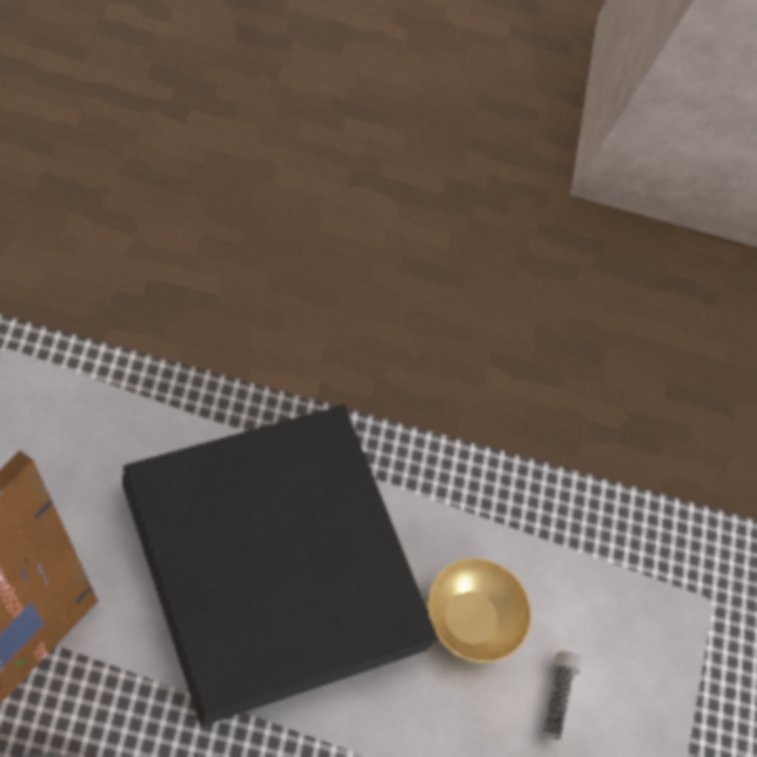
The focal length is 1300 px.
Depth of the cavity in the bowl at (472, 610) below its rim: 2.7 cm
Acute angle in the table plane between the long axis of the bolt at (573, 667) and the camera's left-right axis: 74°
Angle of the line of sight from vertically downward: 28°
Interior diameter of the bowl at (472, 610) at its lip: 9.0 cm
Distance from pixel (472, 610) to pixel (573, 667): 9.9 cm
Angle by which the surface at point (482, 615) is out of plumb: 90°
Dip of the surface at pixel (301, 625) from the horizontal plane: 0°
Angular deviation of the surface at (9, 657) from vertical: 18°
